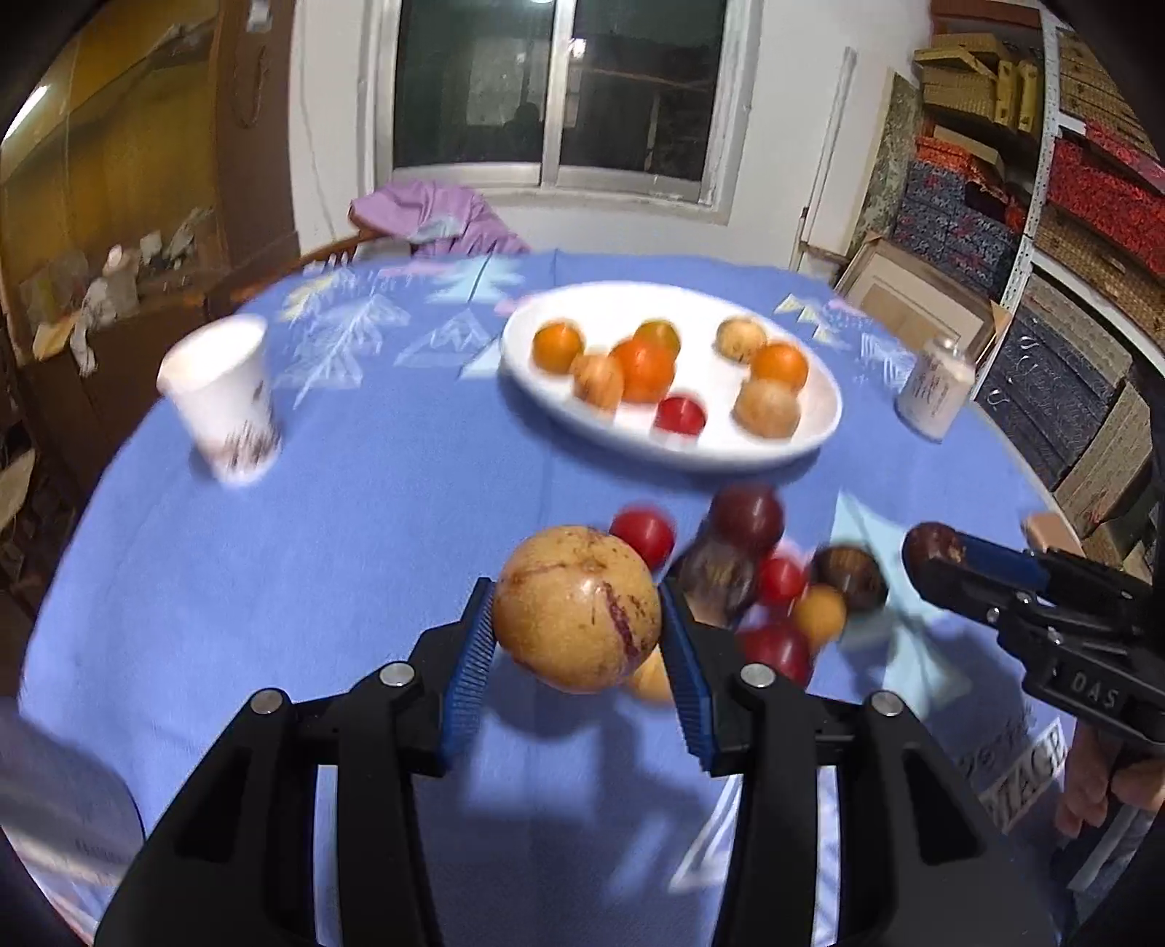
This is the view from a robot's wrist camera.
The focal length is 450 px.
Suppose the tan fruit at pixel column 576, row 599 gets towed away from the paper cup. Which side of the tan fruit at pixel column 576, row 599 is at the front, left or right?
A. right
B. left
A.
Suppose the lens faces south horizontally: is the paper cup more to the east or west of the image centre?
A. west
B. east
B.
